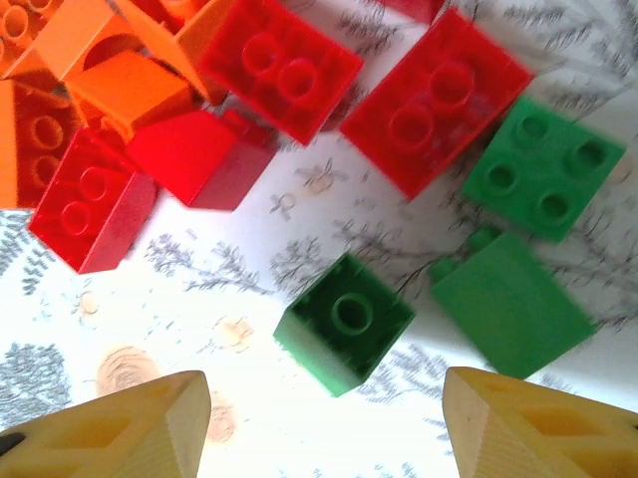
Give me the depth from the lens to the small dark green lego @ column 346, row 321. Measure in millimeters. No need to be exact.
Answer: 125 millimetres
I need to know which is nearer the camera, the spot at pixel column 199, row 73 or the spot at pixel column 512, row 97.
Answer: the spot at pixel column 512, row 97
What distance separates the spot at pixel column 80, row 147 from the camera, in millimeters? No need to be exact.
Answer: 146 millimetres
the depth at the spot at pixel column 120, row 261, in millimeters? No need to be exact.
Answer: 164 millimetres
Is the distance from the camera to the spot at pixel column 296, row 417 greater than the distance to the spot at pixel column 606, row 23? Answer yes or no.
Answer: yes
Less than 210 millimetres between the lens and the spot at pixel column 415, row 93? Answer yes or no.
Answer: yes
